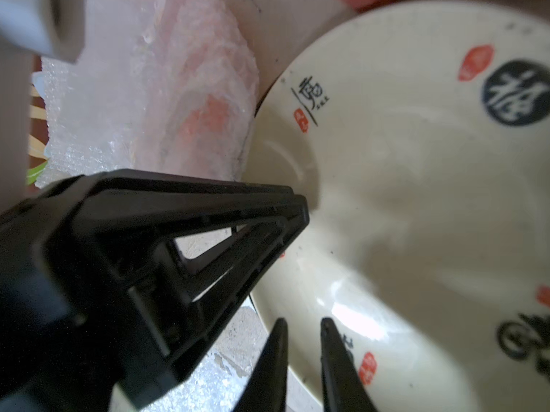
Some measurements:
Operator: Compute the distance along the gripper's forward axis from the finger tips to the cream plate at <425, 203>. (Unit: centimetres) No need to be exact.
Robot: 2 cm forward.
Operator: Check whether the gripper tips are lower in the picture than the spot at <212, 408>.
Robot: No.
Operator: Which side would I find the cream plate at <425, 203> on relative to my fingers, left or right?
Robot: I'm going with right.
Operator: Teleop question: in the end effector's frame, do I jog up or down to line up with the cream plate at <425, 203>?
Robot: Move the gripper up.
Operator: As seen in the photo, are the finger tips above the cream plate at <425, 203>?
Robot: No.
